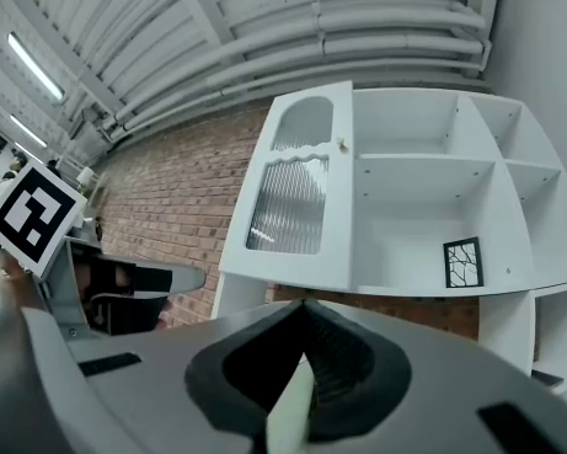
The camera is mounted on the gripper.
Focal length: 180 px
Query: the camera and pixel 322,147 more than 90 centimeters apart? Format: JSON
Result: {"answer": false}
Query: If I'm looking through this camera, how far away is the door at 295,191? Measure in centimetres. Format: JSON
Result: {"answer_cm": 42.1}
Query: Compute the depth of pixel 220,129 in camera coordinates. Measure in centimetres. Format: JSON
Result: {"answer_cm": 122.9}
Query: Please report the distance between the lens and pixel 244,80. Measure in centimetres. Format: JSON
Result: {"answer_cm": 111.4}
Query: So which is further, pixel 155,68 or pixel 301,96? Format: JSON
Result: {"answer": "pixel 155,68"}
